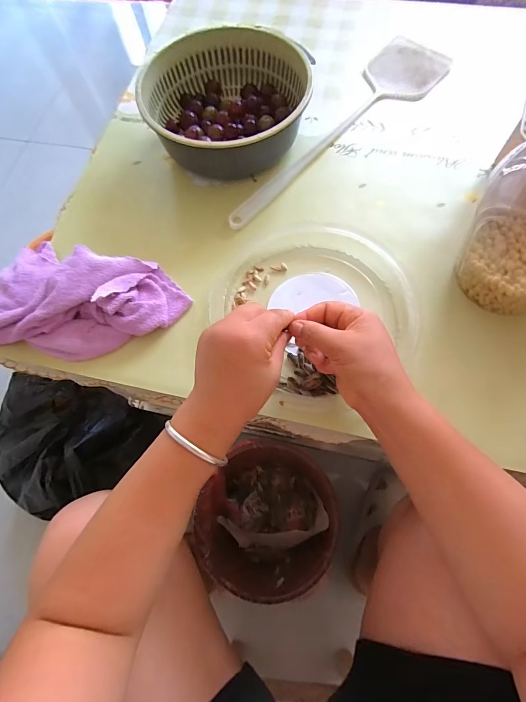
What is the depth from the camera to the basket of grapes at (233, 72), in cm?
47.7
